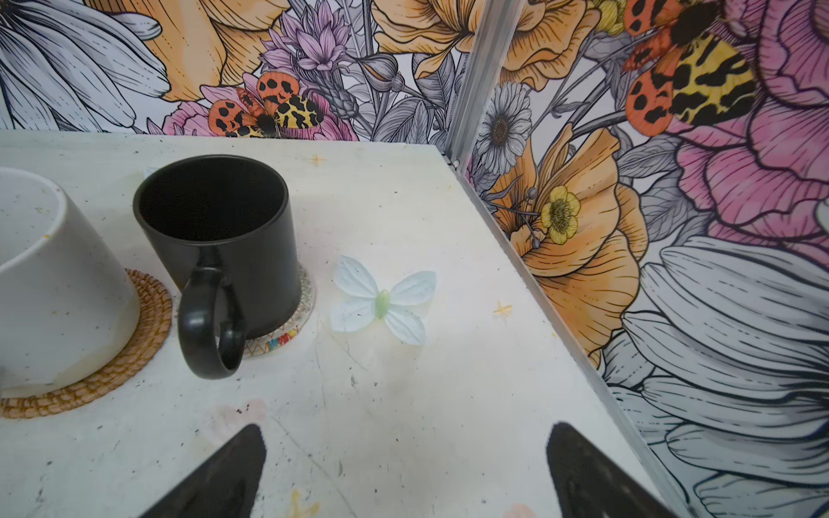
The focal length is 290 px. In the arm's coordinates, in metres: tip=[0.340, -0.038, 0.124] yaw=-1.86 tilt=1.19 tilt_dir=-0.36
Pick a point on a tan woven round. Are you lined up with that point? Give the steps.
Tan woven round: pixel (134, 358)
Spot straight below the gripper: (370, 493)
Error right in the picture: about -0.169 m
Error up in the picture: about 0.069 m
Picture right, in the arm's axes = (cos(yaw), sin(yaw)) = (cos(-1.86), sin(-1.86)) = (-0.285, -0.958)
Picture up, in the arm's axes = (-sin(yaw), cos(yaw)) = (0.958, -0.285)
Move = error right * picture right + error up * picture up = -0.169 * (-0.285, -0.958) + 0.069 * (0.958, -0.285) = (0.114, 0.142) m
New position = tip + move = (0.340, -0.038) + (0.114, 0.142) = (0.454, 0.104) m
Length of the move = sqrt(0.114^2 + 0.142^2) = 0.182 m
Lined up (within 0.02 m)? 0.182 >= 0.02, so no
